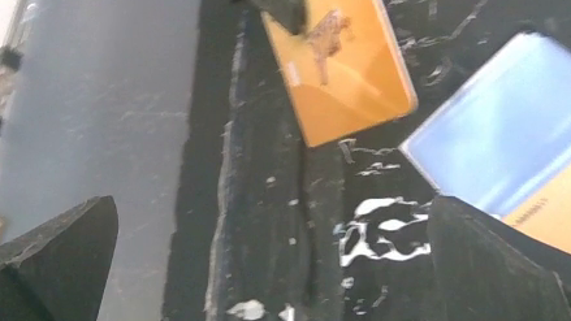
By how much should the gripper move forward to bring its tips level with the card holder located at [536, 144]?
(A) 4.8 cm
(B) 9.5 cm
(B) 9.5 cm
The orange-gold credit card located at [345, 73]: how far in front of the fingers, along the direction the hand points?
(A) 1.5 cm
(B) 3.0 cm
(B) 3.0 cm
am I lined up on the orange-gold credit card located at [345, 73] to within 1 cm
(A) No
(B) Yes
(A) No
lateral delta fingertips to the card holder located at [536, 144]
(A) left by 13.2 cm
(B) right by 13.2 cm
(B) right by 13.2 cm
